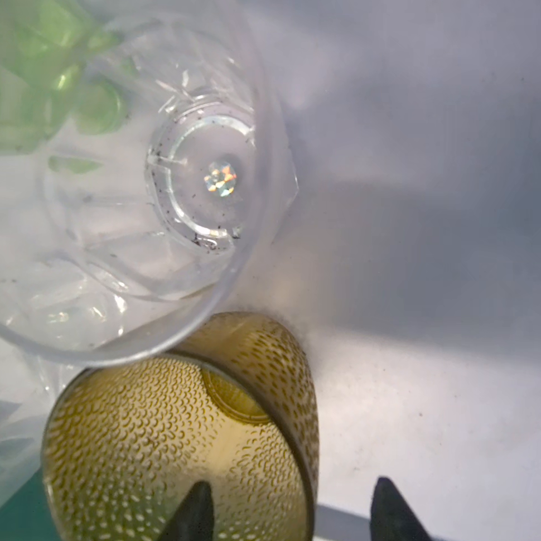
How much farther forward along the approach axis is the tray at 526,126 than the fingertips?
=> 83 millimetres
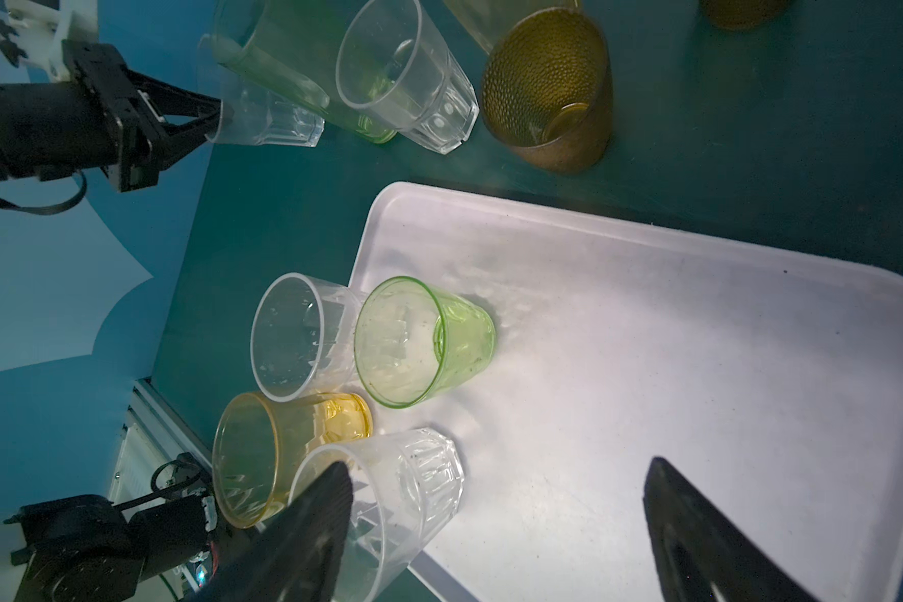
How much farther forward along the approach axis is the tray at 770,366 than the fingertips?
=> 87 millimetres
